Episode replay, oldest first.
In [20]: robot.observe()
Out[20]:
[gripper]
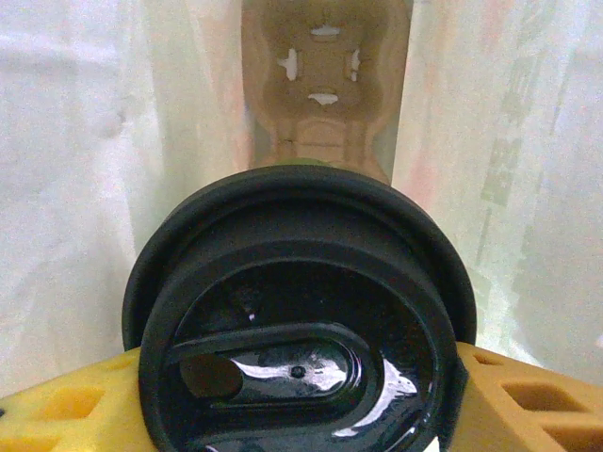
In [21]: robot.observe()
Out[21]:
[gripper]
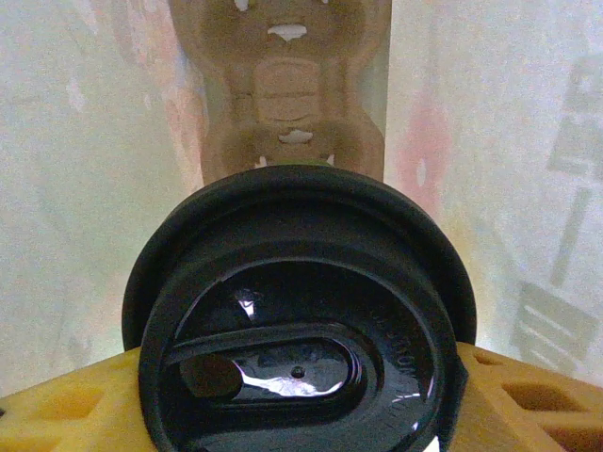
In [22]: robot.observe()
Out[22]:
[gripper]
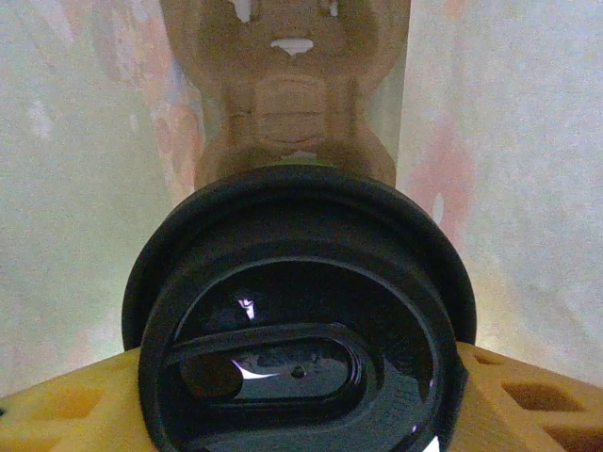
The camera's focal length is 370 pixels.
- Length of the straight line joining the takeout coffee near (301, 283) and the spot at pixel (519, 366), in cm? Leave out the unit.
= 4.8
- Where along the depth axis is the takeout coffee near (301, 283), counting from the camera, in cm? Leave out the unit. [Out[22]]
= 7.4
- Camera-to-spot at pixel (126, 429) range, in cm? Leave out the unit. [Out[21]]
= 7.1
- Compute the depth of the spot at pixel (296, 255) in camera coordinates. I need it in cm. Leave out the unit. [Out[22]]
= 6.9
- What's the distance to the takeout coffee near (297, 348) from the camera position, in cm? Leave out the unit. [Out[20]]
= 8.2
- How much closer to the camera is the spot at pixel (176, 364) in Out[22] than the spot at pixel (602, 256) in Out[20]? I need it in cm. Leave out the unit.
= 20.3
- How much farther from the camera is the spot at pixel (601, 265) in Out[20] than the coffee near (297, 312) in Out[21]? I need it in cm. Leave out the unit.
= 21.7
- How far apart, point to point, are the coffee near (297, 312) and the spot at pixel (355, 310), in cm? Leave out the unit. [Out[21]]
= 1.2
